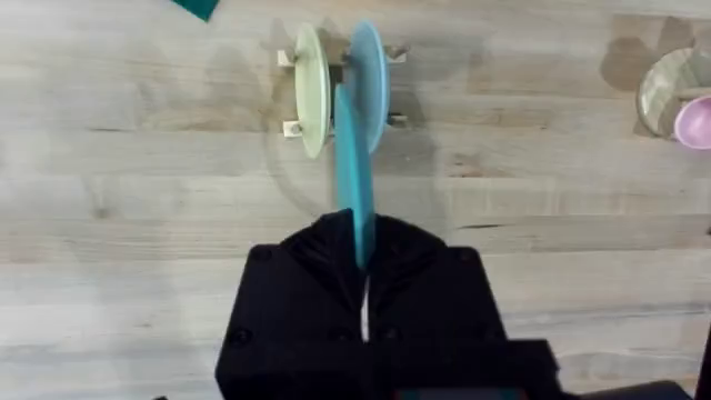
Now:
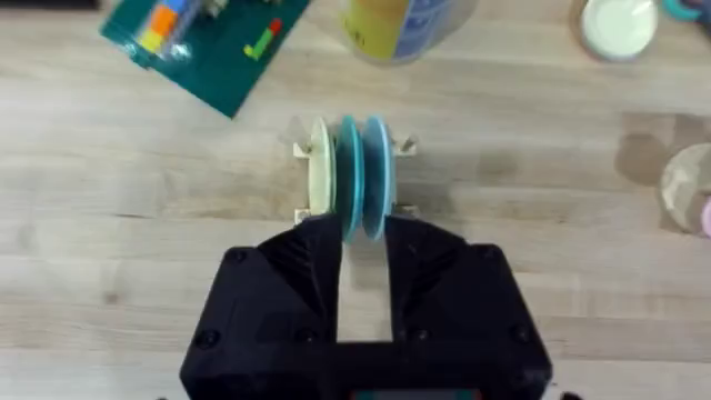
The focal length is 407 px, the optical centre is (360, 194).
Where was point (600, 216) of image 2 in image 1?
[580, 122]
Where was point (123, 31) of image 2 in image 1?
out of view
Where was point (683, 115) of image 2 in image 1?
[673, 17]
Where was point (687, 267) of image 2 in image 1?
[651, 169]
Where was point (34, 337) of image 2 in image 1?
[29, 253]
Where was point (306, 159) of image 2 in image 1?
[292, 68]
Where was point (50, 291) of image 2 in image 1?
[36, 209]
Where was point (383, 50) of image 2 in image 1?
out of view
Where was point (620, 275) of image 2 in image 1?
[591, 177]
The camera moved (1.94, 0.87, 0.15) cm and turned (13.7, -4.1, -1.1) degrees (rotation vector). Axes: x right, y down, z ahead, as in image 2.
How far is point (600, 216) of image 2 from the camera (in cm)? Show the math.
In image 1: (580, 122)
Lens distortion: small
With the camera's turn undone = (580, 122) rotated by (-13.7, 4.1, 1.1) degrees = (617, 224)
Disparity in x = 617 - 600 = 17 px
Pixels from centre = 617 - 360 = 257 px
Depth = (focal length · move right - pixels from centre · move ahead) / disparity = (407 · 1.94 - 257 · 0.15) / 17 = (789.58 - 38.55) / 17 = 751.03 / 17 = 44.2 cm
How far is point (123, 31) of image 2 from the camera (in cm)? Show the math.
In image 1: out of view, so can't triangulate
Estimated depth ≈ 41.9 cm
